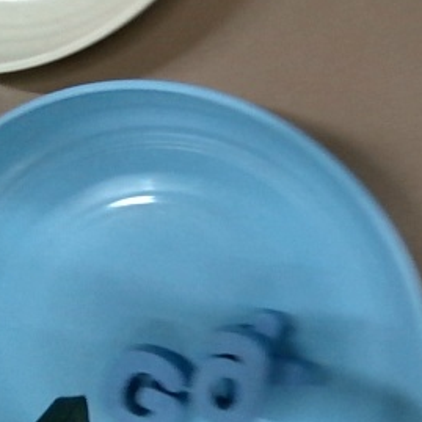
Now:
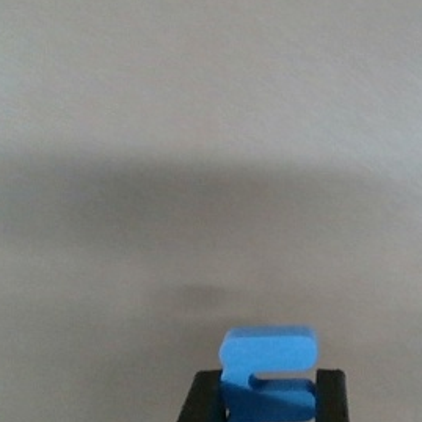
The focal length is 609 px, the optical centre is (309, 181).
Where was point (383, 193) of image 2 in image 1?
out of view
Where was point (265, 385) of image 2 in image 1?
moved
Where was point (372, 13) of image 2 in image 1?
out of view
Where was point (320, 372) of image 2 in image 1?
on the gripper
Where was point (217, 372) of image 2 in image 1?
on the gripper
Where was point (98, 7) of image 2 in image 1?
out of view
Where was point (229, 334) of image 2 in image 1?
moved
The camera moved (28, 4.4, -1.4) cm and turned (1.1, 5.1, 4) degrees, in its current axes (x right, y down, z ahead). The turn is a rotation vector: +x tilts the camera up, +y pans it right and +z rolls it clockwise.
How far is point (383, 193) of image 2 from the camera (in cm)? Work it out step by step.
Same point in image 1: out of view, so can't triangulate
Estimated depth ≈ 21.8 cm
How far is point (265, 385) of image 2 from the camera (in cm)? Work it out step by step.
Same point in image 1: it moved, so can't triangulate
Estimated depth ≈ 14.9 cm
